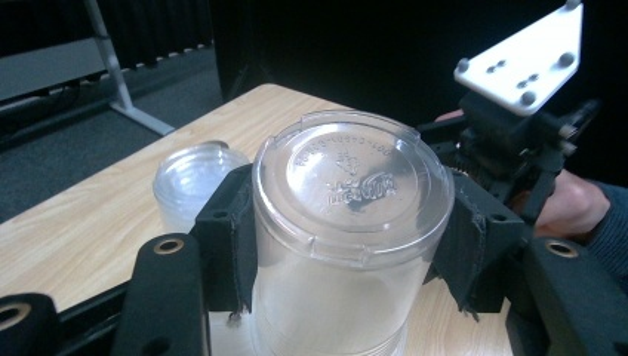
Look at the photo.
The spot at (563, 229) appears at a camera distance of 0.232 meters.
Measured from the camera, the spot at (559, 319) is 0.052 meters away.
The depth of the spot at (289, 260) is 0.077 meters.
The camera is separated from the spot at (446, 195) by 0.082 meters.
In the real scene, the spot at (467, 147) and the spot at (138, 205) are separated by 0.368 meters, point to point.
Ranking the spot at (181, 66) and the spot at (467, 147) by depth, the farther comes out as the spot at (181, 66).
